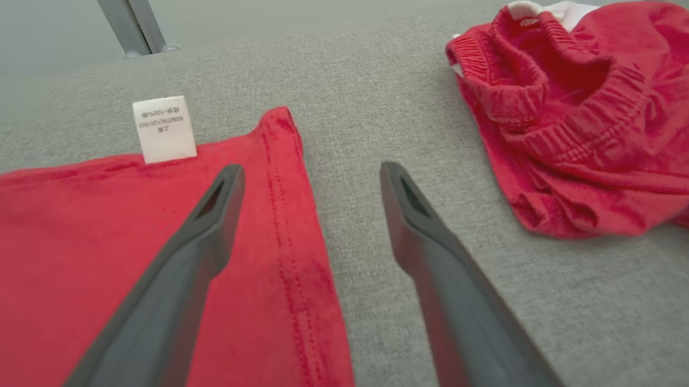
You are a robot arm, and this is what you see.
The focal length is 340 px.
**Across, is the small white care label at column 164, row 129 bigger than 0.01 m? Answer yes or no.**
Yes.

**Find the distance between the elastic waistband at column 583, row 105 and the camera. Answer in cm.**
13.3

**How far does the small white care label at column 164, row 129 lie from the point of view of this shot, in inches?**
6.9

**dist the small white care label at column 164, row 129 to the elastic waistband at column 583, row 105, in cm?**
18.7

